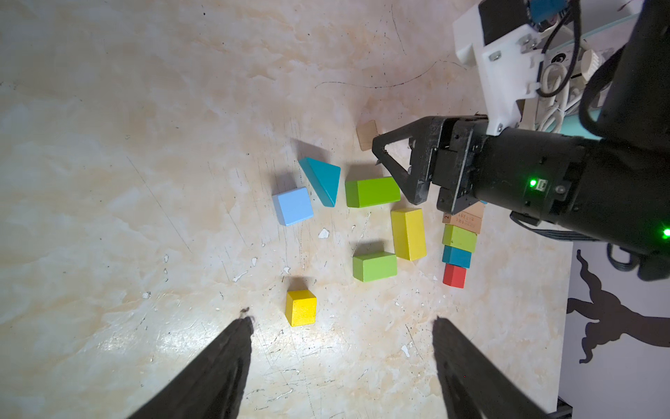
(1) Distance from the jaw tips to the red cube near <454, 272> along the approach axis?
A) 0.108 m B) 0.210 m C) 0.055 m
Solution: B
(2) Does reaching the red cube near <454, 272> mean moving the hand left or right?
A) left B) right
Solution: B
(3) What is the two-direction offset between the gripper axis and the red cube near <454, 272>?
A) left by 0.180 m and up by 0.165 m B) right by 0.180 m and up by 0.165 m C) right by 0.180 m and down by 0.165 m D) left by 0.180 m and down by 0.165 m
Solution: C
